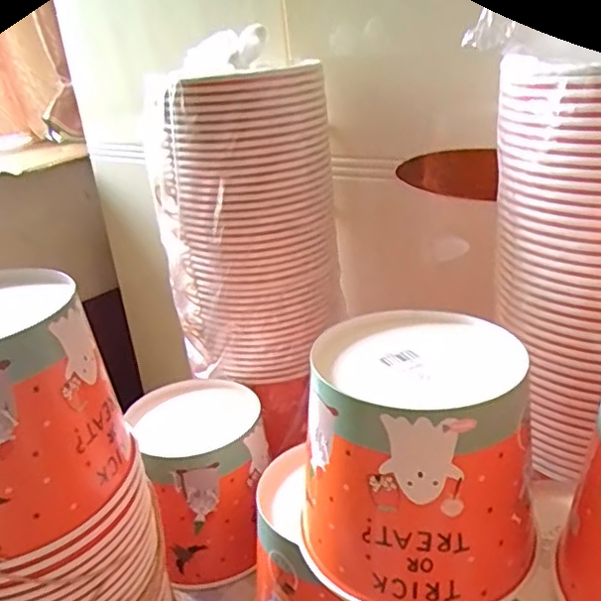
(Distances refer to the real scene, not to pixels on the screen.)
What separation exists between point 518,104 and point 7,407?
373 millimetres

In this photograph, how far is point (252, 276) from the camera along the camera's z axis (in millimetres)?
577

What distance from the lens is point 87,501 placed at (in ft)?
1.247

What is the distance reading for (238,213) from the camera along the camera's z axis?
22.31 inches

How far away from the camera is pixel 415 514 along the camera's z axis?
1.086ft

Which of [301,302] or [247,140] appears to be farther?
[301,302]

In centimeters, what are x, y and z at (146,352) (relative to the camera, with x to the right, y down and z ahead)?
(-34.7, 11.7, 135.3)

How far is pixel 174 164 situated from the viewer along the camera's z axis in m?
0.573

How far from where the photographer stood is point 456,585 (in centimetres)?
34.5

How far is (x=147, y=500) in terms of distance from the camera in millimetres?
448

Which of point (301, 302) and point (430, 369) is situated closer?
point (430, 369)

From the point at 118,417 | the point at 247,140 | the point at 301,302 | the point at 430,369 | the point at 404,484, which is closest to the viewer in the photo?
the point at 404,484

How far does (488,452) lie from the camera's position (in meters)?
0.327

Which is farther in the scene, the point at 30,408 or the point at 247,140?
the point at 247,140

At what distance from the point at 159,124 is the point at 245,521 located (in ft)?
1.255

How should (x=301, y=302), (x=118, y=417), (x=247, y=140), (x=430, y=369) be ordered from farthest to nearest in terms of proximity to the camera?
(x=301, y=302) → (x=247, y=140) → (x=118, y=417) → (x=430, y=369)

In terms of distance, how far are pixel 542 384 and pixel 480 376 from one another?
0.119 m

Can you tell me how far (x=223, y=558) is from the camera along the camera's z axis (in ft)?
1.793

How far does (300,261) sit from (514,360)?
277 mm

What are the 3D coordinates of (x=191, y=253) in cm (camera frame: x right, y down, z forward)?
(-10.9, -4.7, 60.4)

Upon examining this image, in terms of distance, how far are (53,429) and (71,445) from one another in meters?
0.018

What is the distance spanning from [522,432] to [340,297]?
1.142 feet

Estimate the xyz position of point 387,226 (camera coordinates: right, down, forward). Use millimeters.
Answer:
(105, -89, 727)
